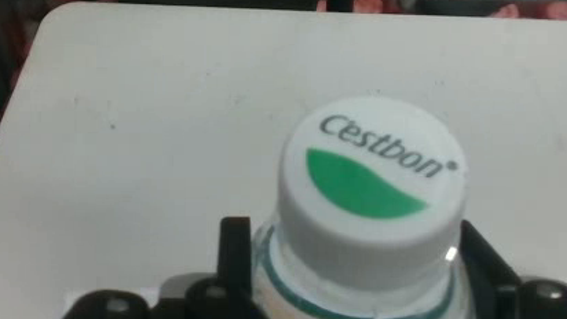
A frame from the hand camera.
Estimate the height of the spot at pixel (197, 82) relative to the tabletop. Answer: 0.0 centimeters
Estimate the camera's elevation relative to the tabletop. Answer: 47.7 centimeters
